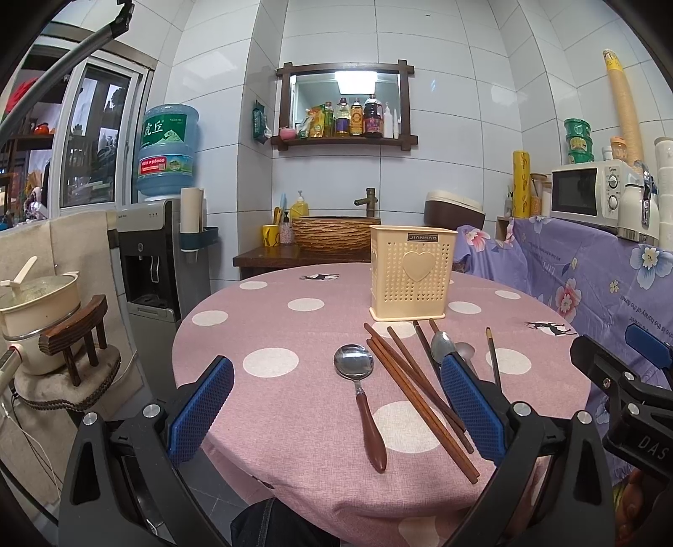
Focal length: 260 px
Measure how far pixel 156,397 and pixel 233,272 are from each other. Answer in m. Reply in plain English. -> It's about 0.803 meters.
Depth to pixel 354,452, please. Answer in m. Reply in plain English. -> About 0.177 meters from the camera.
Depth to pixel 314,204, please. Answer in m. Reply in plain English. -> Close to 1.355 meters.
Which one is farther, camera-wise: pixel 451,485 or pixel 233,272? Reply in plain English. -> Pixel 233,272, it's more distant.
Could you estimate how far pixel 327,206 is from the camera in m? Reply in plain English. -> About 1.353 meters.
